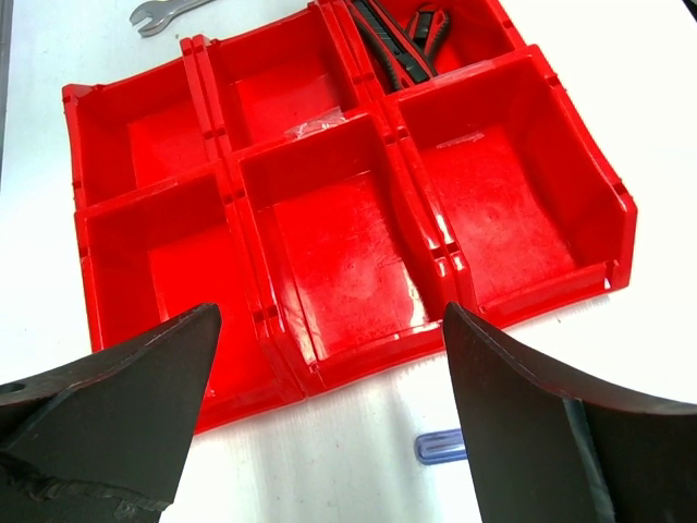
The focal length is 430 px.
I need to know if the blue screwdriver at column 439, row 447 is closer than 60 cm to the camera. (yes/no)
yes

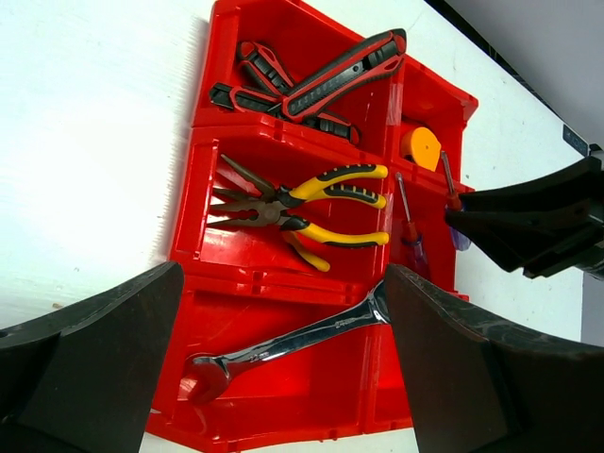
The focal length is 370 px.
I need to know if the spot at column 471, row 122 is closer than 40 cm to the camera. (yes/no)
no

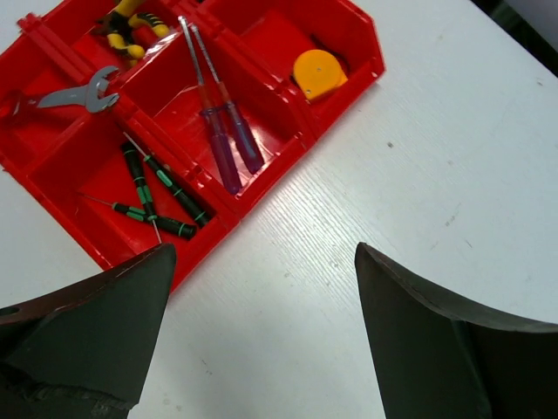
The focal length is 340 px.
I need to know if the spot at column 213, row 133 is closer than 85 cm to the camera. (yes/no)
yes

